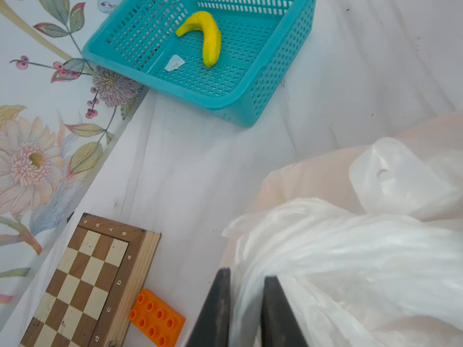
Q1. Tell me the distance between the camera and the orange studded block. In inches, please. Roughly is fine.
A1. 11 in

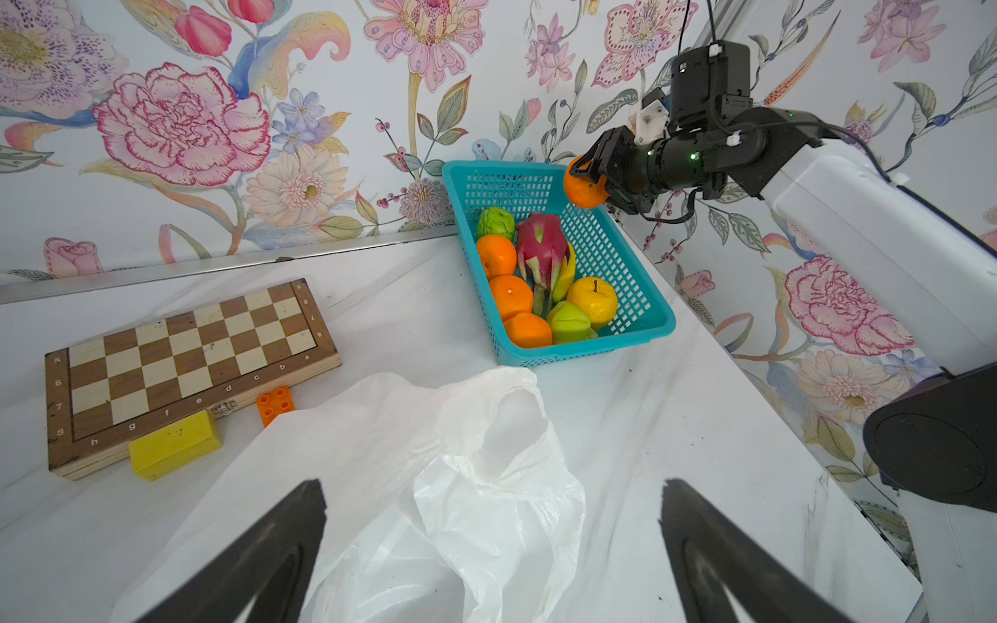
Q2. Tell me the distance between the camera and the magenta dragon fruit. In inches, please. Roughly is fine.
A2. 22 in

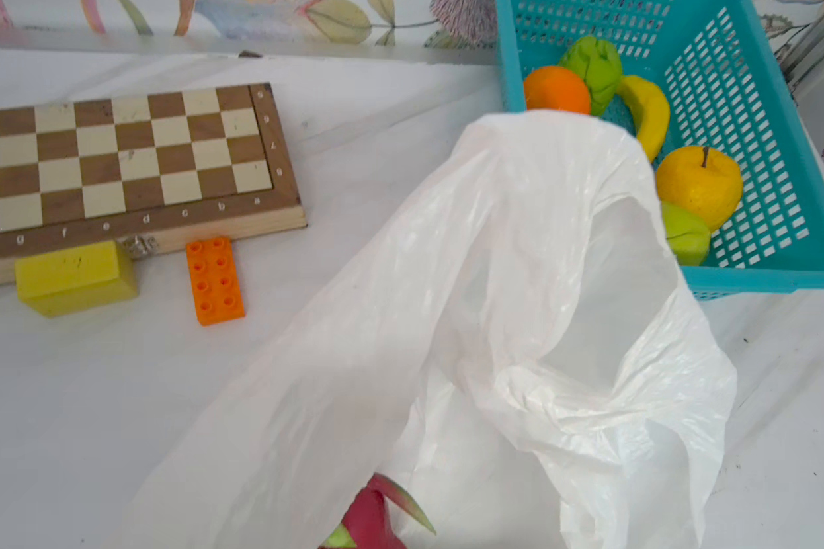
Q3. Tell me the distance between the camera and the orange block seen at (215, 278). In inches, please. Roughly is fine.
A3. 13 in

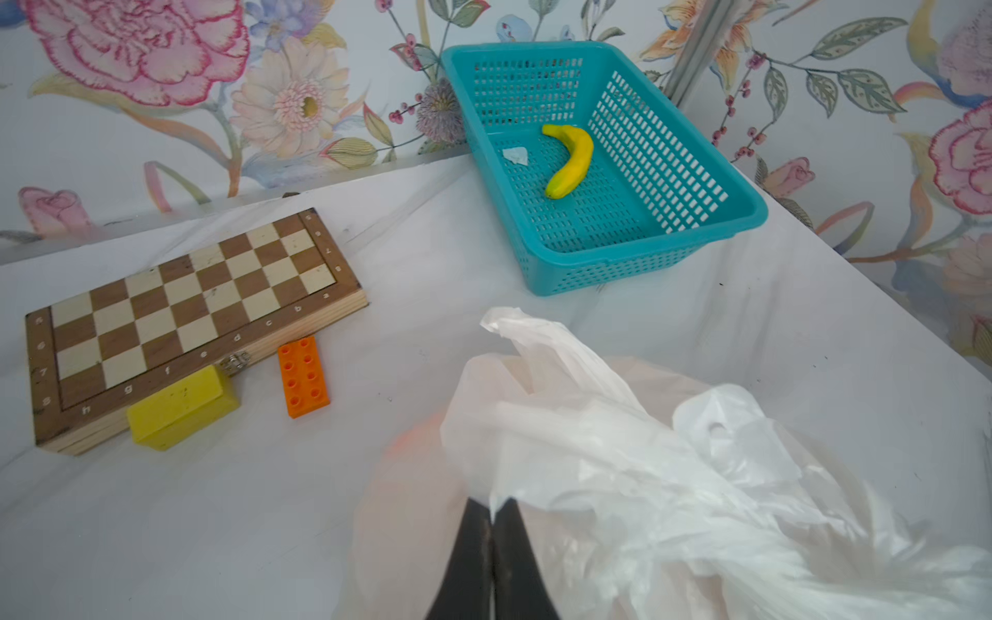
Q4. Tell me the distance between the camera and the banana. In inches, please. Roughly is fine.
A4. 18 in

